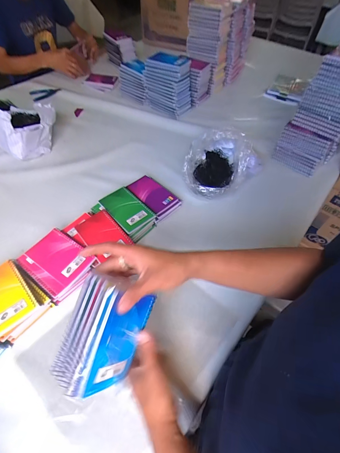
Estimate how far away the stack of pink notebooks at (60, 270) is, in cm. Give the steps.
Edge pixels: (39, 240), (81, 284)
Actual size: about 12.8 cm
Size in the image = sqrt((81 - 39)^2 + (284 - 240)^2) = 61 px
Focal length: about 240 px
Distance = focal length * actual size / size in the image = 240 * 12.8 / 61 = 50.4 cm
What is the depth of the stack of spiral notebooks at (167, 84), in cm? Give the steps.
Edge pixels: (170, 54), (170, 115)
Actual size: about 22.2 cm
Size in the image = 115 - 54 = 61 px
Distance = focal length * actual size / size in the image = 240 * 22.2 / 61 = 87.3 cm
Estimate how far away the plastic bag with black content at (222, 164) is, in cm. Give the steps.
Edge pixels: (183, 165), (261, 165)
Actual size: about 20.3 cm
Size in the image = 261 - 183 = 78 px
Distance = focal length * actual size / size in the image = 240 * 20.3 / 78 = 62.5 cm
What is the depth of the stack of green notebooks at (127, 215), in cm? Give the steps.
Edge pixels: (104, 196), (145, 235)
Actual size: about 14.0 cm
Size in the image = sqrt((145 - 104)^2 + (235 - 196)^2) = 57 px
Distance = focal length * actual size / size in the image = 240 * 14.0 / 57 = 58.9 cm
